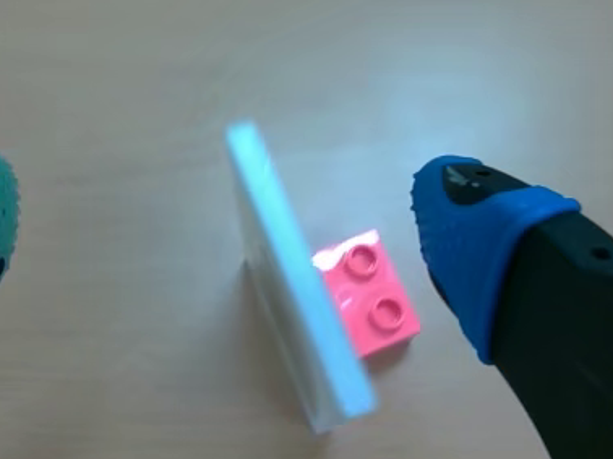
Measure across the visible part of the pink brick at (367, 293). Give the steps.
Actual size ≈ 3.5 cm
Edge pixels: (343, 242), (392, 345)
Apparent size = √((392 - 343)² + (345 - 242)²) = 114 px
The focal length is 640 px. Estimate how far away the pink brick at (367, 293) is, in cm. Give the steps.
Depth = focal length · actual size / apparent size = 640 · 3.5 / 114 = 19.6 cm
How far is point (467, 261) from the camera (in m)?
0.108
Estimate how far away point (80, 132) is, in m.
0.234
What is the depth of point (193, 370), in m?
0.200
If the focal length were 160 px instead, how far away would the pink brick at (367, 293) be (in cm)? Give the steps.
Depth = focal length · actual size / apparent size = 160 · 3.5 / 114 = 4.9 cm
